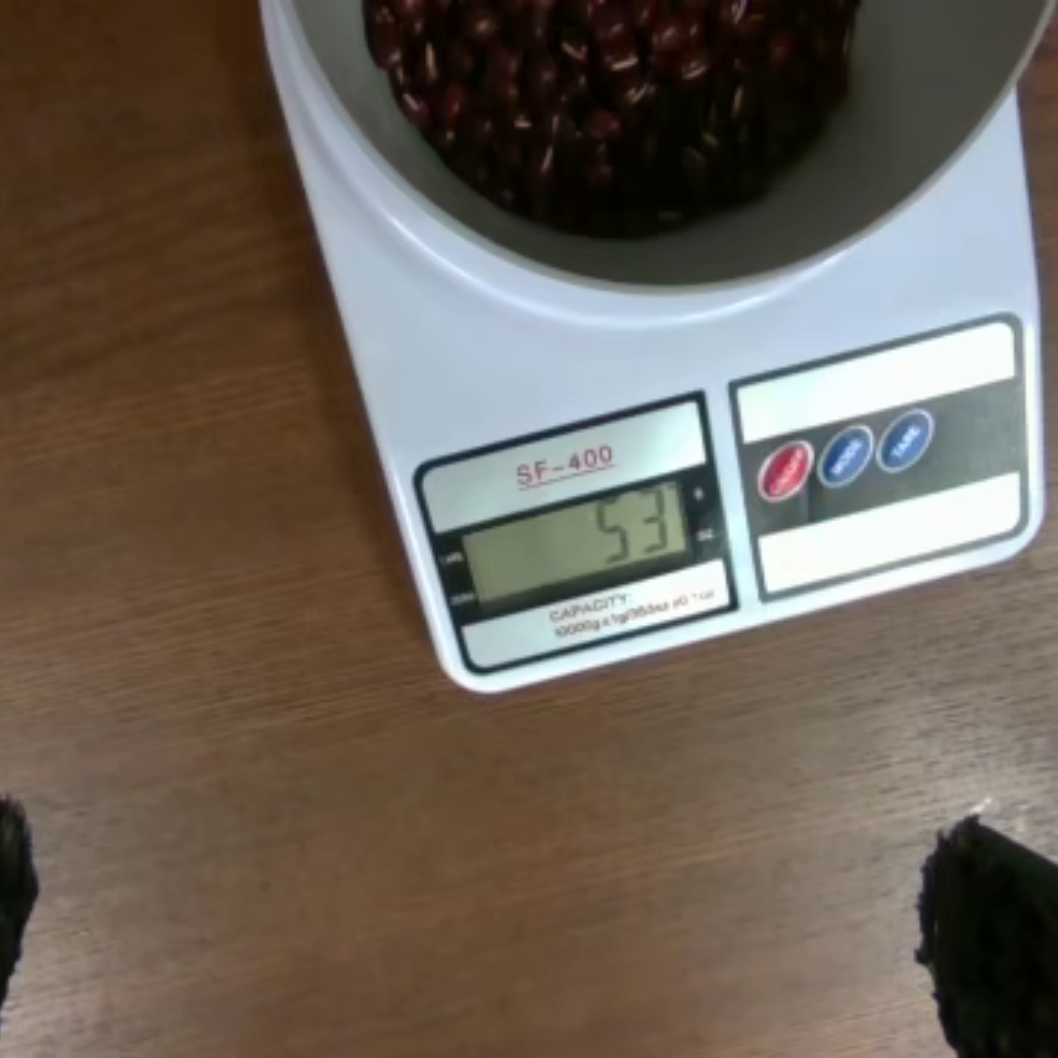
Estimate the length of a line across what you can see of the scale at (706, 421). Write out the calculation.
Physical span ≈ 15.6 cm
Opposite edges: (351, 346), (1038, 346)
Span in the image = 1038 − 351 = 687 px
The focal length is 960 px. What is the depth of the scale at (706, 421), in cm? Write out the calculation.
Depth = focal length × physical span ÷ span in the image = 960 × 15.6 ÷ 687 = 21.8 cm
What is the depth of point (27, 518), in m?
0.235
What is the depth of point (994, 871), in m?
0.088
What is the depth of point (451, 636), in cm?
23.0
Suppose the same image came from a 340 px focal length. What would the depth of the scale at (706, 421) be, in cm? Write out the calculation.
Depth = focal length × physical span ÷ span in the image = 340 × 15.6 ÷ 687 = 7.7 cm
